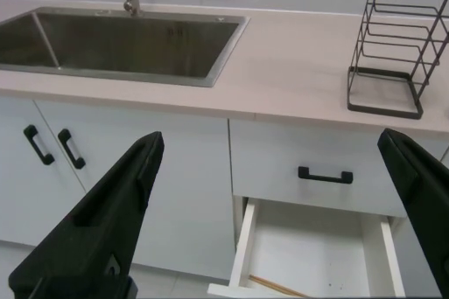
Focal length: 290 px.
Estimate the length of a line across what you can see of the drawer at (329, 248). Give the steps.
Real size ≈ 32.4 cm
Opposite edges: (237, 248), (394, 248)
Apparent size = 394 − 237 = 157 px
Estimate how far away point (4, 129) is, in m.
0.616
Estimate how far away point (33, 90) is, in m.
0.519
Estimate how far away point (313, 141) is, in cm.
50.3
